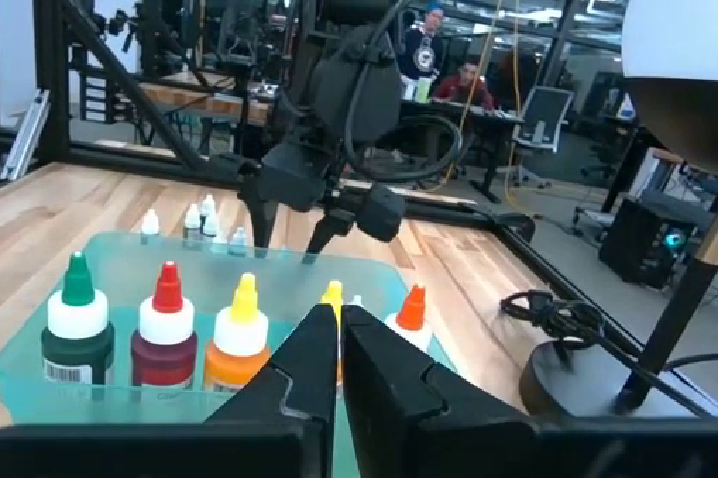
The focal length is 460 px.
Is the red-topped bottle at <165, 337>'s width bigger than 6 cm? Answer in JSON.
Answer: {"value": false}
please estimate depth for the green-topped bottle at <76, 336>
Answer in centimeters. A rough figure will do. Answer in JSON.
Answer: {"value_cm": 22}
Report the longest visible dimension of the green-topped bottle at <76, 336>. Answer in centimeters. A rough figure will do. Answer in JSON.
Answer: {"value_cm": 6}
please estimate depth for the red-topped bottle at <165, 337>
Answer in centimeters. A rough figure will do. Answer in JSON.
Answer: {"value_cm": 23}
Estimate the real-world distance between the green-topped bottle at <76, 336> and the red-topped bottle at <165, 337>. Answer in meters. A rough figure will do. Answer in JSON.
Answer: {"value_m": 0.04}
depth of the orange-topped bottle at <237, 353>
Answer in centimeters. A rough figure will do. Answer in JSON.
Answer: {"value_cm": 23}
